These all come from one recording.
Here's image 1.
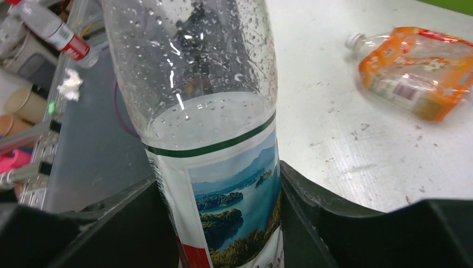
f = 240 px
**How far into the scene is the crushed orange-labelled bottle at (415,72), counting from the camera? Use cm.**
Maybe 33.8 cm.

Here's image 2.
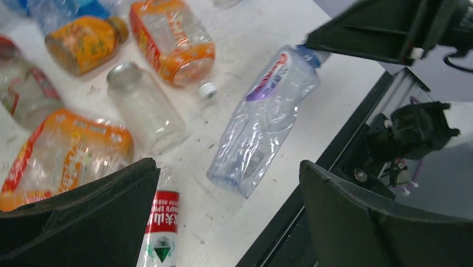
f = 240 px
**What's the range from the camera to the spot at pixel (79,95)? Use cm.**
37.3 cm or so.

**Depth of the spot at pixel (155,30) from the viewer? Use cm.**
Depth: 37.7 cm.

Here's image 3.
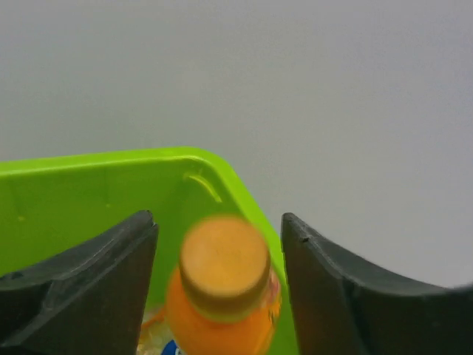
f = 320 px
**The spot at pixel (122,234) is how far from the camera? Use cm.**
The spot at pixel (122,234) sits about 10.7 cm away.

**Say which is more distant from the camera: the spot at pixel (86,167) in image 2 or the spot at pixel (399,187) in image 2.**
It's the spot at pixel (399,187) in image 2.

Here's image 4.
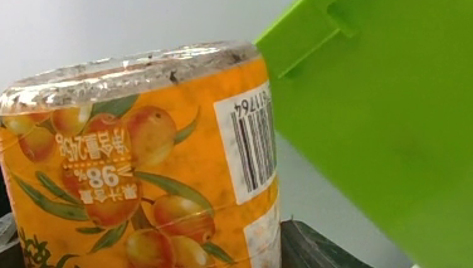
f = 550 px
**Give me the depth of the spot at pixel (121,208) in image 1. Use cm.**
Somewhere near 7.3 cm.

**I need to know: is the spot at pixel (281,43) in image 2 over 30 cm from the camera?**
Yes.

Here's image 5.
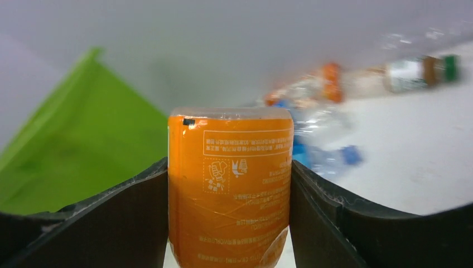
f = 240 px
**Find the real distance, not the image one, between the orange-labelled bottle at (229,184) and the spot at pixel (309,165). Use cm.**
roughly 38.1 cm

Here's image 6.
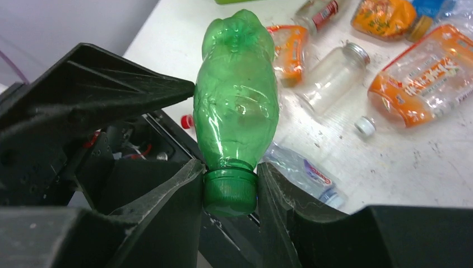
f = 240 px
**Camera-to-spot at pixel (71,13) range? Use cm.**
The depth is 59.3 cm.

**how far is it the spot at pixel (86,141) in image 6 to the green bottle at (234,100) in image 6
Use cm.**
I get 12.7 cm.

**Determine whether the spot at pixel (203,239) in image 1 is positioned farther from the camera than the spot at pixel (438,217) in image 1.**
Yes.

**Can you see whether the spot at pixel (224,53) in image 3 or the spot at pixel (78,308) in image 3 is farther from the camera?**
The spot at pixel (224,53) in image 3 is more distant.

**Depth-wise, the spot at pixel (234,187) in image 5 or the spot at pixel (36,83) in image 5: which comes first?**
That's the spot at pixel (234,187) in image 5.

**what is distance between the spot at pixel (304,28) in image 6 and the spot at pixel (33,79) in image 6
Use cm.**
Close to 67.4 cm.

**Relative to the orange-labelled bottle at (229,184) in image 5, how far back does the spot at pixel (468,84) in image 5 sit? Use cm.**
The spot at pixel (468,84) in image 5 sits 27.9 cm further back.

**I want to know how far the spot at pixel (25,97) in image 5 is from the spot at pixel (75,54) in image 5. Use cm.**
About 17.5 cm.

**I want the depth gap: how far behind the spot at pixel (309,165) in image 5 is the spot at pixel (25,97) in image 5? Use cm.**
Roughly 20.8 cm farther from the camera.

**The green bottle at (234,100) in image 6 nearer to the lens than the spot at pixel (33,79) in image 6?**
Yes.

